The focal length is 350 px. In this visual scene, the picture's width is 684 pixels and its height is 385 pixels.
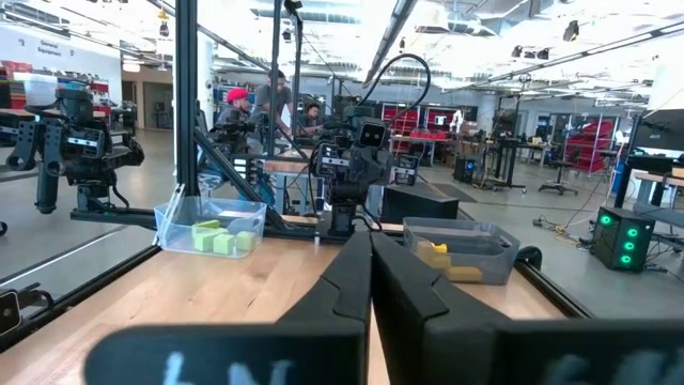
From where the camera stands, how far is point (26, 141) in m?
0.778

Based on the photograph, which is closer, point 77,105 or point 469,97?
point 77,105

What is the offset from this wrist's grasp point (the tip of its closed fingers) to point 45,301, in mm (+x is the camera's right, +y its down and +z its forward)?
(-399, 127, 346)

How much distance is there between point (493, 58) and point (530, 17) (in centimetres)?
73.0

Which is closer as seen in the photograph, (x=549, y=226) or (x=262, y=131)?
(x=262, y=131)

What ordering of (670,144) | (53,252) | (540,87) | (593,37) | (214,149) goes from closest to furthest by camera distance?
(214,149), (53,252), (670,144), (593,37), (540,87)

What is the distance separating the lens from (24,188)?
368.5 centimetres

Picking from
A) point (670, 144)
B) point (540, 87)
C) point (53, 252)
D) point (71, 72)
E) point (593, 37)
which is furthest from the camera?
point (540, 87)

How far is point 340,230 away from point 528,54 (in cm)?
525.5

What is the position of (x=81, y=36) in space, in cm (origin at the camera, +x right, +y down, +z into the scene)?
(-300.2, -180.3, 401.7)

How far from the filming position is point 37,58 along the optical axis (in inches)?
145.82

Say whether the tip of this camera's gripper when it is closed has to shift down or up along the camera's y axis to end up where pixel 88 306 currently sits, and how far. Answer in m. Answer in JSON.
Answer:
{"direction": "down", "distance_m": 0.139}

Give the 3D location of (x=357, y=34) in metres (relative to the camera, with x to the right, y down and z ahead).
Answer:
(0.256, -2.125, 4.711)

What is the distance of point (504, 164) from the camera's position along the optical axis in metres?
5.226

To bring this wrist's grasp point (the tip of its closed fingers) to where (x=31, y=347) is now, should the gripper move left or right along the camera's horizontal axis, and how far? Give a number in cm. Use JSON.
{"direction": "left", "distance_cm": 35.4}

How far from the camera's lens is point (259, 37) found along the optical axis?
461.6cm

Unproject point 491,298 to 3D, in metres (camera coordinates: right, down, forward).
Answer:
(0.257, 0.182, 0.584)

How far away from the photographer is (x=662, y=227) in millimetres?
3346

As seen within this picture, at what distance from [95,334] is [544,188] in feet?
18.894

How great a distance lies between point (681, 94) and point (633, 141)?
1.250 m

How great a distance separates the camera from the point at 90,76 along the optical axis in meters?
4.128

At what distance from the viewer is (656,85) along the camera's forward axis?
14.258 ft

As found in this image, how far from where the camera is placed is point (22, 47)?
360.2 cm

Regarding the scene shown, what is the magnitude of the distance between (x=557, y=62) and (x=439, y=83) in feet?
5.229

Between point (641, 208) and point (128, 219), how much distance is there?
13.733ft

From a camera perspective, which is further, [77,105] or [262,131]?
[262,131]

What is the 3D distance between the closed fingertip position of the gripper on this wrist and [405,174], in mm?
569
